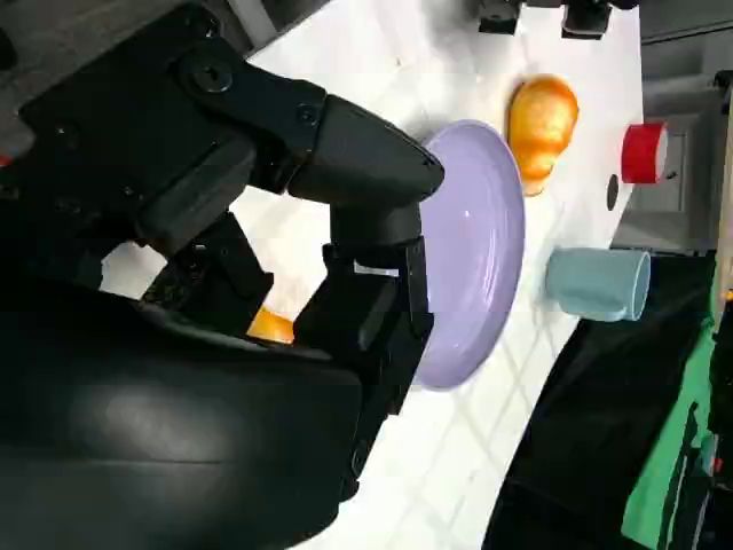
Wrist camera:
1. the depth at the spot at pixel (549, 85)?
14.9 inches
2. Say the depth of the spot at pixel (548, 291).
20.8 inches
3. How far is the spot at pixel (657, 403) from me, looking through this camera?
34.3 inches
